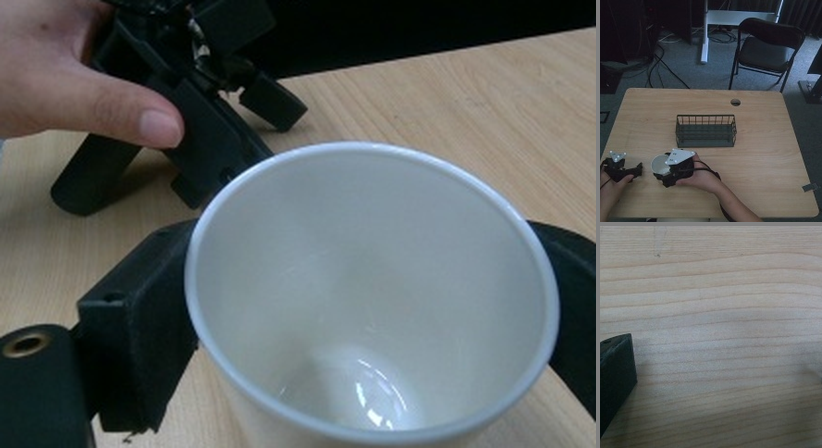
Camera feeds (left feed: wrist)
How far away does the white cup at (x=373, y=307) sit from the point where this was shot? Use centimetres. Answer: The depth is 13.5 centimetres.
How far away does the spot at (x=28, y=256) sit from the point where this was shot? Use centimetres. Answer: The depth is 22.2 centimetres.
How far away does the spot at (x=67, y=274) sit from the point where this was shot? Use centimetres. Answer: The depth is 21.3 centimetres.
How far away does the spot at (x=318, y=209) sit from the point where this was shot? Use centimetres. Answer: The depth is 10.7 centimetres.
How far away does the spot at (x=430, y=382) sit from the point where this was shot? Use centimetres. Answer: The depth is 12.3 centimetres.
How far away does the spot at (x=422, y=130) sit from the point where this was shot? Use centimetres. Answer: The depth is 29.2 centimetres.
